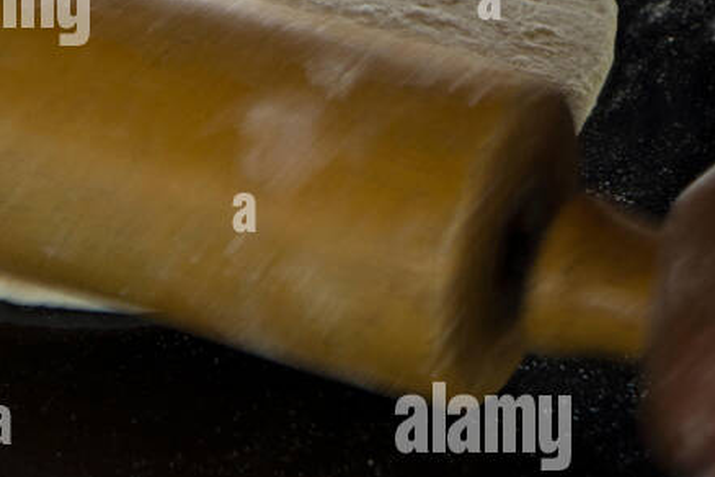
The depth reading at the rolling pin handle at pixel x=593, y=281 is 23.7 inches.
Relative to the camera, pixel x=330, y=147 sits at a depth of 24.0 inches.
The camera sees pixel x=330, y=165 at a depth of 24.0 inches.
